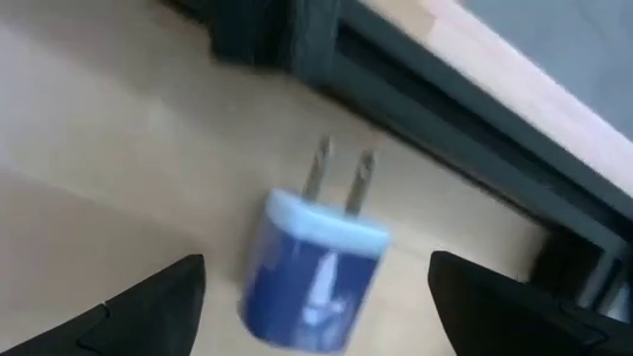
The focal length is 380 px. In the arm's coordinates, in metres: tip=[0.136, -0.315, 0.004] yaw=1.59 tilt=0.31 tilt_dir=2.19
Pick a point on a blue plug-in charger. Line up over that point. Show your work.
Blue plug-in charger: at (322, 246)
Where the gripper would land: (327, 273)
Offset right in the picture ≈ -0.008 m
Offset up in the picture ≈ 0.013 m
Picture right, in the arm's axes = (cos(yaw), sin(yaw)) = (cos(1.59), sin(1.59)) = (-0.019, 1.000)
Picture up, in the arm's axes = (-sin(yaw), cos(yaw)) = (-1.000, -0.019)
Move = offset right × picture right + offset up × picture up = -0.008 × (-0.019, 1.000) + 0.013 × (-1.000, -0.019) = (-0.013, -0.008) m
Goal = tip + move = (0.136, -0.315) + (-0.013, -0.008) = (0.123, -0.323) m
Distance to move = √((-0.013)² + (-0.008)²) = 0.015 m
Lined up already (within 0.02 m)? 0.015 < 0.02, so yes
